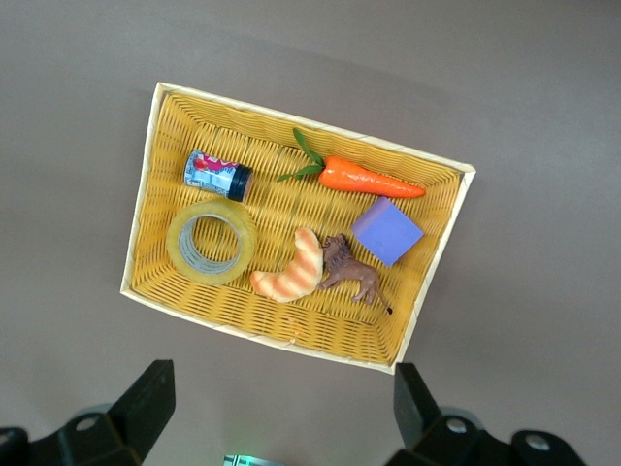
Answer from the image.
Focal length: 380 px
Could the fingertips reach the tape by traveling at most 300 mm in a straight line? (Y/N) N.
To back the gripper away from the yellow basket at (324, 325) along the image's horizontal axis, should it move left or right? Left.
